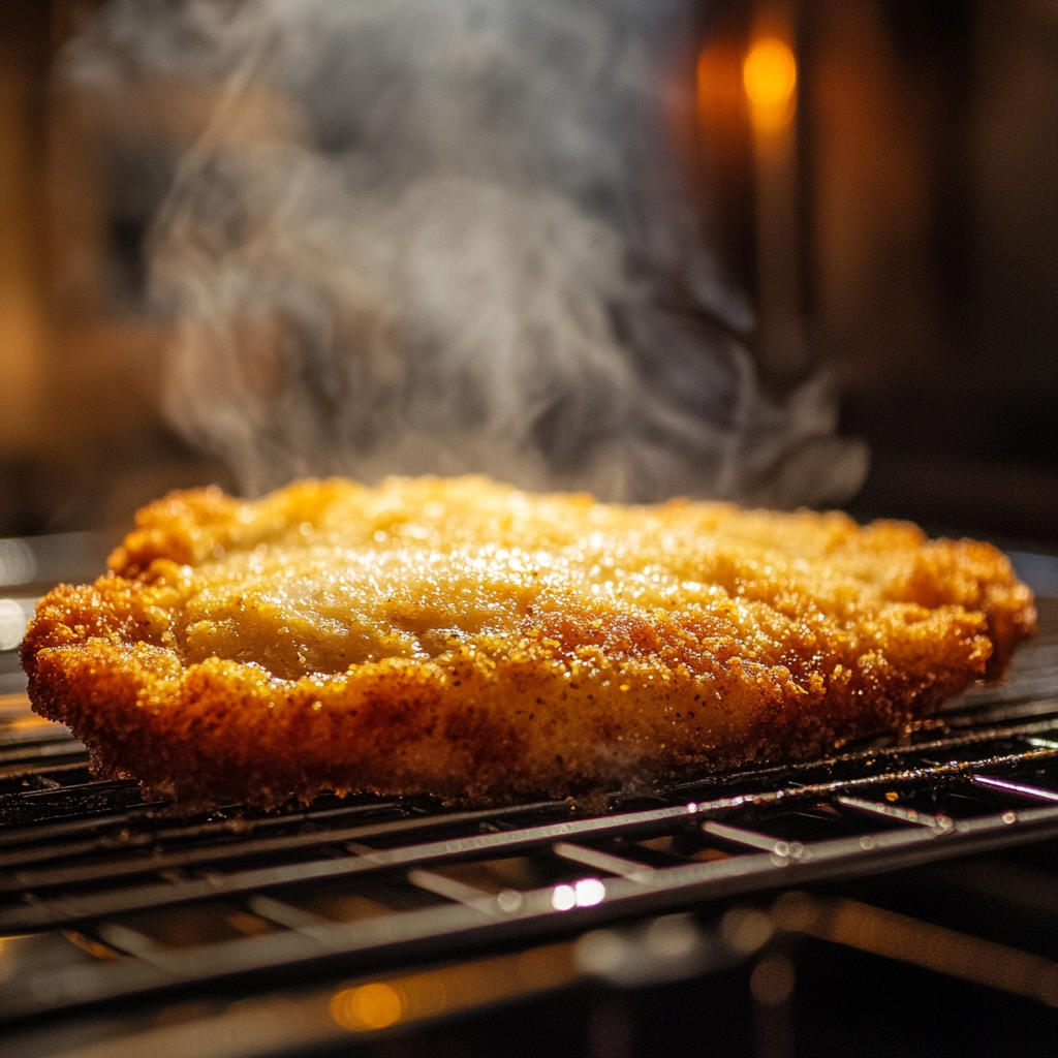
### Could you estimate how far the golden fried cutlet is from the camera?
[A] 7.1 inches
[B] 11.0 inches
B

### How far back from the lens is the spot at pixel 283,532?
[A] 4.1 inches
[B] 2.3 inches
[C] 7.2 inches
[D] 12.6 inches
D

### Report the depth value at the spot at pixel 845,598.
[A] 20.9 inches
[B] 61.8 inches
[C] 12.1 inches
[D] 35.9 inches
C

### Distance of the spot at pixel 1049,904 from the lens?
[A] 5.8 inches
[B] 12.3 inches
B

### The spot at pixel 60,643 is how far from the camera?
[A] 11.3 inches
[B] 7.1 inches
A

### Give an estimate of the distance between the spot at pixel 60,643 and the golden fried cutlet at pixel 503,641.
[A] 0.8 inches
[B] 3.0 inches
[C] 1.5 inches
B

